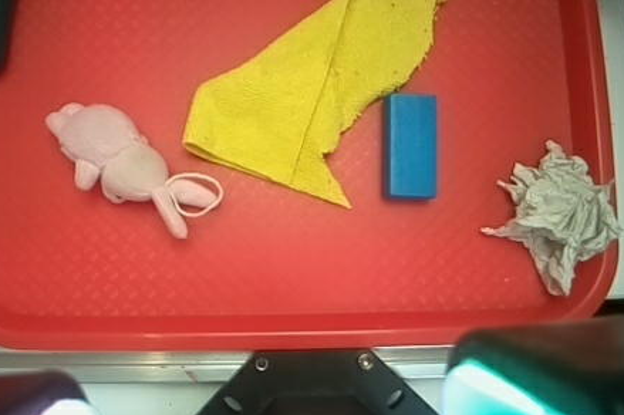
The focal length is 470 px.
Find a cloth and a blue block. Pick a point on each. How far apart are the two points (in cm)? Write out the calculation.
Cloth: at (314, 84), depth ~ 26.8 cm
Blue block: at (410, 144), depth ~ 27.4 cm
Gap in the image plane ~ 6.5 cm
Depth gap = 27.4 - 26.8 = 0.6 cm
Straight-line distance = sqrt(gap in the image plane**2 + depth gap**2) = sqrt(6.5**2 + 0.6**2) = 6.5 cm
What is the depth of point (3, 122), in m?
0.28
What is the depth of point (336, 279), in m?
0.28
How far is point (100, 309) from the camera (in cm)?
28.1
